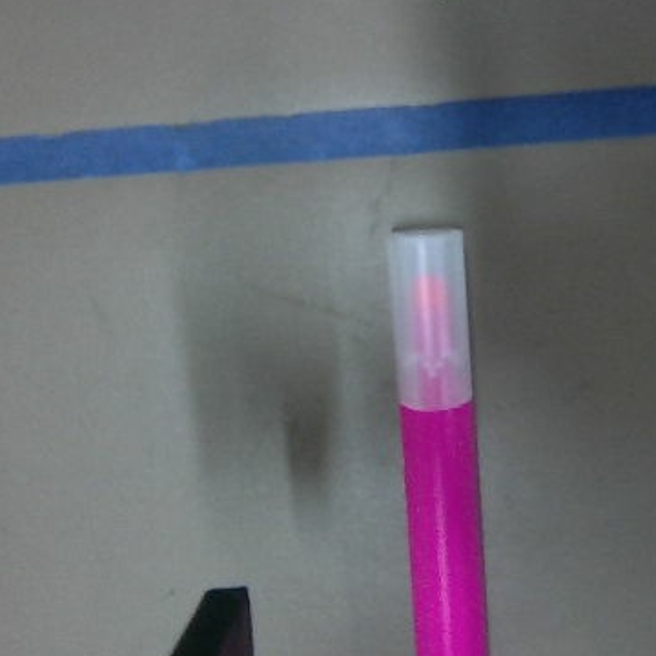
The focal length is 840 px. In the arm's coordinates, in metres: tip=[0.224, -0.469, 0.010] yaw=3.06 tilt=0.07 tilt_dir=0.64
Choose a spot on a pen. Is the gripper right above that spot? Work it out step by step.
Pen: at (451, 573)
Spot straight below the gripper: (501, 551)
Offset right in the image ≈ -0.011 m
Offset up in the image ≈ -0.002 m
Image right, in the arm's axes = (cos(yaw), sin(yaw)) = (cos(3.06), sin(3.06)) = (-0.997, 0.082)
Image up, in the arm's axes = (-sin(yaw), cos(yaw)) = (-0.082, -0.997)
Move = offset right × image right + offset up × image up = -0.011 × (-0.997, 0.082) + (-0.002) × (-0.082, -0.997) = (0.011, 0.001) m
Target = tip + move = (0.224, -0.469) + (0.011, 0.001) = (0.235, -0.468) m
Distance to move = √(0.011² + 0.001²) = 0.011 m
Lined up (within 0.02 m)? 0.011 < 0.02, so yes
